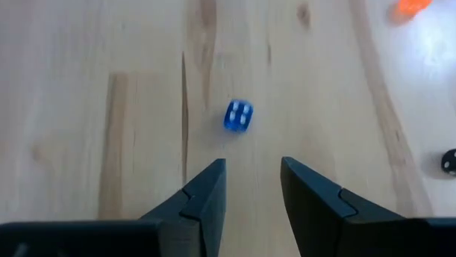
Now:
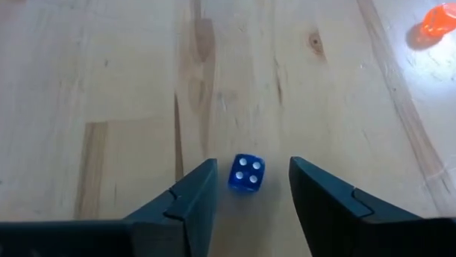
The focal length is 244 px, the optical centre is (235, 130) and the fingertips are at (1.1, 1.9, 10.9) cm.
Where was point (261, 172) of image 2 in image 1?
[249, 115]
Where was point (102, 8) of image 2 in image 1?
out of view
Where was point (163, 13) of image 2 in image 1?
out of view
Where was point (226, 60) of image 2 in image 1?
[226, 27]
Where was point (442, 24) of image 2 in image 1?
[416, 1]
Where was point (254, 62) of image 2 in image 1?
[250, 29]
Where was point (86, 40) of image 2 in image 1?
[105, 4]
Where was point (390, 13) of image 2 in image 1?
out of view
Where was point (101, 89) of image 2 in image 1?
[120, 46]
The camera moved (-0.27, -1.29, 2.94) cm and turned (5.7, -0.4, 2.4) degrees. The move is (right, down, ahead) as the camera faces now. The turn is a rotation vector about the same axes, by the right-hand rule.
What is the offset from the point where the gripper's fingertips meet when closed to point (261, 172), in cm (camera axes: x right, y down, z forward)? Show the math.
In image 1: (249, 115)
Lens distortion: small
Without the rotation = (249, 115) rotated by (-5.7, 0.4, -2.4) degrees = (251, 139)
Parallax in y = 139 - 172 = -33 px
Pixels from centre = 139 - 130 = 9 px
Depth = (focal length · move down - pixels from centre · move ahead) / parallax = (244 · (-1.29) - 9 · 2.94) / (-33) = (-314.76 - 26.46) / (-33) = -341.22 / (-33) = 10.3 cm
Right of the camera = (x - centre x) · depth / focal length = (261 - 235) · 10.3 / 244 = 1.1 cm
Down from the camera = (y - centre y) · depth / focal length = (172 - 130) · 10.3 / 244 = 1.8 cm
Offset = (right, down, depth) - fingertips = (1.1, 1.8, 10.3) - (1.1, 1.9, 10.9) = (0.0, -0.1, -0.6) cm
Would closing now pinch that exact spot? yes
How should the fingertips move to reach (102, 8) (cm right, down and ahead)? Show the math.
In image 1: out of view, so can't triangulate
Estimated depth ≈ 14.5 cm
Right of the camera ≈ -8.0 cm
Down from the camera ≈ -7.4 cm
Offset = (right, down, depth) - fingertips = (-8.0, -7.4, 14.5) - (1.1, 1.9, 10.9) = (-9.1, -9.3, 3.6) cm
Would closing now pinch that exact spot? no
